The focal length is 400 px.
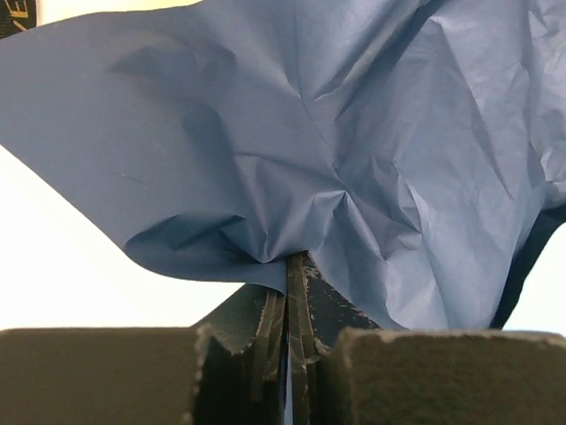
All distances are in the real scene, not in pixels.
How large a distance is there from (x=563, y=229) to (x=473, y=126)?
81 millimetres

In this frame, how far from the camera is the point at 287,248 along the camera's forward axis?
14.2 centimetres

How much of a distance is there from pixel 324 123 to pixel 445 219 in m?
0.073

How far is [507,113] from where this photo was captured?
183mm

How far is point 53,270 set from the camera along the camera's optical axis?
0.696 feet

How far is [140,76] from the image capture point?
0.473ft

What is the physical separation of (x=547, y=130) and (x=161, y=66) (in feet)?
0.576

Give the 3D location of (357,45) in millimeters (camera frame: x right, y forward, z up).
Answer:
(31, 166, 69)

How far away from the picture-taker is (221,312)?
0.086 metres

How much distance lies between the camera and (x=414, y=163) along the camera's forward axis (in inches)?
7.07

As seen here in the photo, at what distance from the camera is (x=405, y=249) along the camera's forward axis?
181mm

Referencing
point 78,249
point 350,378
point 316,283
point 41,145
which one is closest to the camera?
point 350,378

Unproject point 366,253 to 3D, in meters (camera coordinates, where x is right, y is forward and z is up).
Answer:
(0.036, 0.172, -0.018)

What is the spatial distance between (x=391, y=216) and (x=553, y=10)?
0.118m

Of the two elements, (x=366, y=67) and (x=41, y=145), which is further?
(x=366, y=67)

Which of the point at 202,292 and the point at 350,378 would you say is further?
the point at 202,292

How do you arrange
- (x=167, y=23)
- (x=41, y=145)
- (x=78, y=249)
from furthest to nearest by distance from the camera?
(x=78, y=249) → (x=167, y=23) → (x=41, y=145)

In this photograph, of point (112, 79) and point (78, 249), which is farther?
point (78, 249)

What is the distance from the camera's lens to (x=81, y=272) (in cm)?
21.3

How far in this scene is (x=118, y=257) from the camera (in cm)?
21.0

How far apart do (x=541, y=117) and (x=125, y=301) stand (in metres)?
0.230

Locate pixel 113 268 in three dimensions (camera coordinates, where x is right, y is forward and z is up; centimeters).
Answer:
(-8.9, 21.2, -2.9)

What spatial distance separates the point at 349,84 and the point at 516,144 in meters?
0.087
